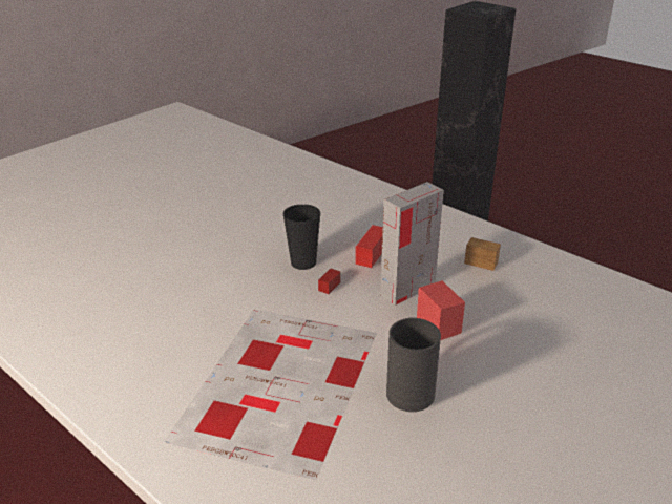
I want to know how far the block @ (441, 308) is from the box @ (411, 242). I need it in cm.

12.5 cm

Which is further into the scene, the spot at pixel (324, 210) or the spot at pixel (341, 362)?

The spot at pixel (324, 210)

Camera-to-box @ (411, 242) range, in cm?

109.6 cm

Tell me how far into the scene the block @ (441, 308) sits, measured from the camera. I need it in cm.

103.5 cm

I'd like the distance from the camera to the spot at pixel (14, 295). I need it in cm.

117.7 cm

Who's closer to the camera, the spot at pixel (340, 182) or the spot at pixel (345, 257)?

The spot at pixel (345, 257)

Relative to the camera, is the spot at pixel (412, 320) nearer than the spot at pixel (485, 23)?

Yep

